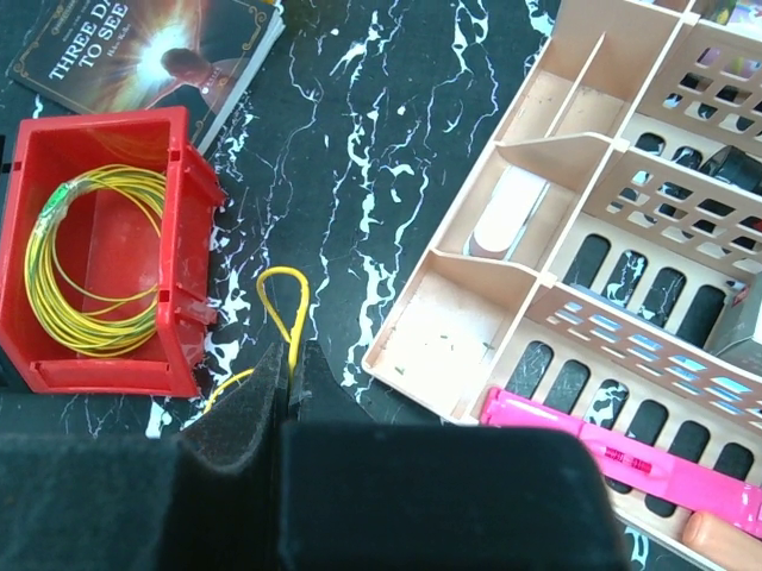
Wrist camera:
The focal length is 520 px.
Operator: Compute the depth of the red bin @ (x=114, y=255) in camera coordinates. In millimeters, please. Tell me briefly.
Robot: The red bin @ (x=114, y=255) has a depth from the camera of 393 mm.
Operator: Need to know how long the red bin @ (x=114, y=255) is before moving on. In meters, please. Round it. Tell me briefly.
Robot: Lengthwise, the red bin @ (x=114, y=255) comes in at around 0.18 m.
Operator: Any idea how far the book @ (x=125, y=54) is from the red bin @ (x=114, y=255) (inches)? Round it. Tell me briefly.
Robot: A straight line from the book @ (x=125, y=54) to the red bin @ (x=114, y=255) would be 7 in long.
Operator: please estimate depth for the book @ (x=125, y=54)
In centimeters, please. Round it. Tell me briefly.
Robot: From where the picture was taken, the book @ (x=125, y=54) is about 43 cm away.
